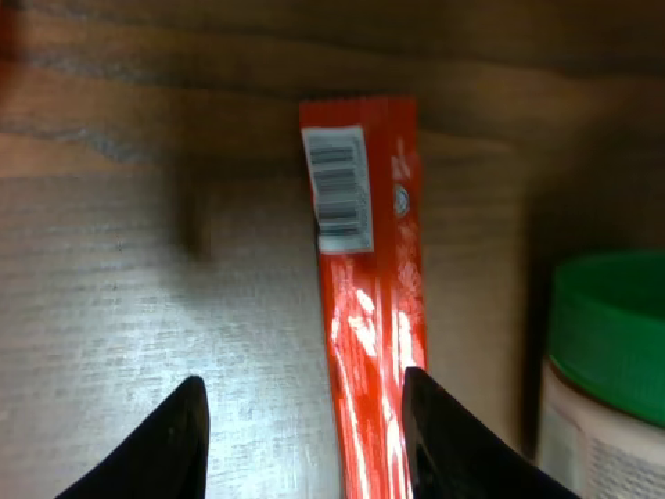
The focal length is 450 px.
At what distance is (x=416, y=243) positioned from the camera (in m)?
0.129

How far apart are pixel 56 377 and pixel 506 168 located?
14.5cm

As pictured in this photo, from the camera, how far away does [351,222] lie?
12.1 centimetres

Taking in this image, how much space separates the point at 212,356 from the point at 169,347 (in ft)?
0.042

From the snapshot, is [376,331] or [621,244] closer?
[376,331]

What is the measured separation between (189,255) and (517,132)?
0.102 m

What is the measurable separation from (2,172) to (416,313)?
11.8 centimetres

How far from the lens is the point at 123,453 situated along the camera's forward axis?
2.44 inches

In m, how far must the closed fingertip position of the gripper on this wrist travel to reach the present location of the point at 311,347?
0.043

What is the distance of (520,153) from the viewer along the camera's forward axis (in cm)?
13.7

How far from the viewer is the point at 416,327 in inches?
5.20

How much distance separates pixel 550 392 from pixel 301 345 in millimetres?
71

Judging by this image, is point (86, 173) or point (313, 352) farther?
point (313, 352)

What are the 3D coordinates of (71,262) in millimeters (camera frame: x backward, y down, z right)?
(-117, 4, -72)

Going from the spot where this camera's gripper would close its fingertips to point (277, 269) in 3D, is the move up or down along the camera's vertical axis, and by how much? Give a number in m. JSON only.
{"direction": "up", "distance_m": 0.029}

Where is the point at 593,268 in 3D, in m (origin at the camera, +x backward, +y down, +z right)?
(-0.135, 0.005, 0.075)

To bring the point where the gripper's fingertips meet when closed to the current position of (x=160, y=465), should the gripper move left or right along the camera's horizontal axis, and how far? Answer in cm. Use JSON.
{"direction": "left", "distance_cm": 1.7}

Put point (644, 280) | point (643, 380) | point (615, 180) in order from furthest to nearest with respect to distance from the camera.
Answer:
point (615, 180) > point (644, 280) > point (643, 380)

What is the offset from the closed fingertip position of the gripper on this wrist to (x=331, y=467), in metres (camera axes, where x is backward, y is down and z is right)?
(-0.053, 0.037, 0.008)

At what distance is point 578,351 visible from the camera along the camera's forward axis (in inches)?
4.54

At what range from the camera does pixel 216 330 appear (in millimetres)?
130

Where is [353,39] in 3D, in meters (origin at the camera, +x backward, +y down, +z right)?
(-0.120, -0.056, 0.006)

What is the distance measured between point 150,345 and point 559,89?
0.140 m

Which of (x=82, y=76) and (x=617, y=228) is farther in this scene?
(x=617, y=228)

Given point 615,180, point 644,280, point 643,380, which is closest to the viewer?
point 643,380

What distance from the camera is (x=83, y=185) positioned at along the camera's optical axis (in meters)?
0.114

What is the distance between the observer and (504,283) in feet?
0.478
